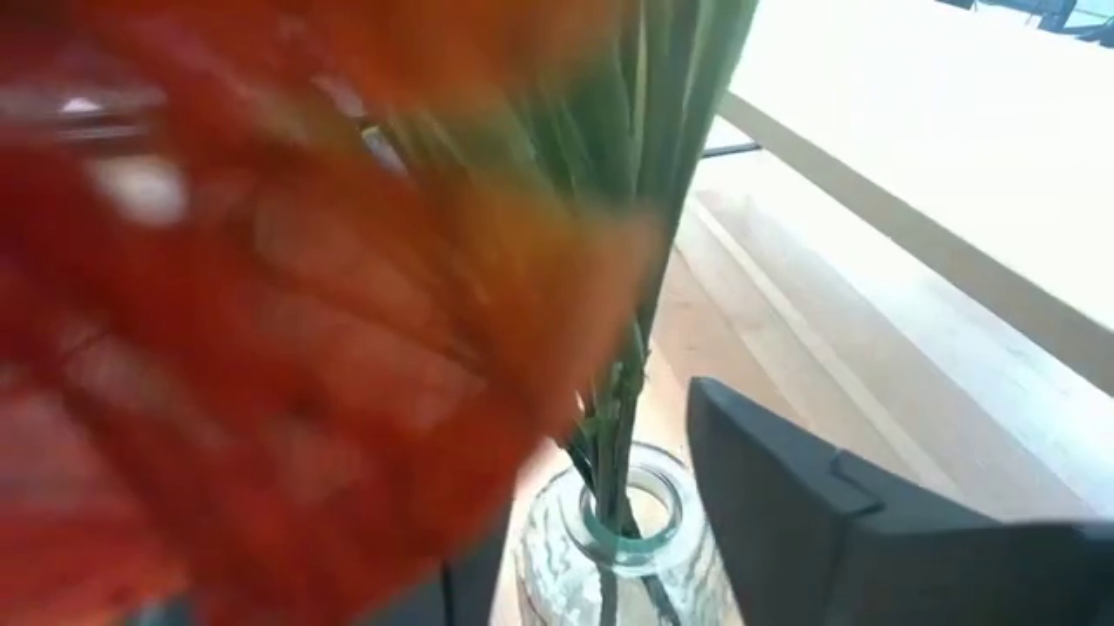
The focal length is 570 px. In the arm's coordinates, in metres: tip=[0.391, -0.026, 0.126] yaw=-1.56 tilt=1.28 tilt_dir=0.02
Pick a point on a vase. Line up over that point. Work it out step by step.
Vase: at (601, 576)
Spot straight below the gripper: (606, 459)
Offset right in the image ≈ 0.000 m
Offset up in the image ≈ -0.007 m
Image right, in the arm's axes = (cos(yaw), sin(yaw)) = (cos(-1.56), sin(-1.56)) = (0.011, -1.000)
Image up, in the arm's axes = (-sin(yaw), cos(yaw)) = (1.000, 0.011)
Move = offset right × image right + offset up × image up = 0.000 × (0.011, -1.000) + (-0.007) × (1.000, 0.011) = (-0.007, 0.000) m
New position = tip + move = (0.391, -0.026) + (-0.007, 0.000) = (0.384, -0.026) m
Length of the move = √((-0.007)² + 0.000²) = 0.007 m
Lined up to begin with (within 0.02 m)? 0.007 < 0.02, so yes
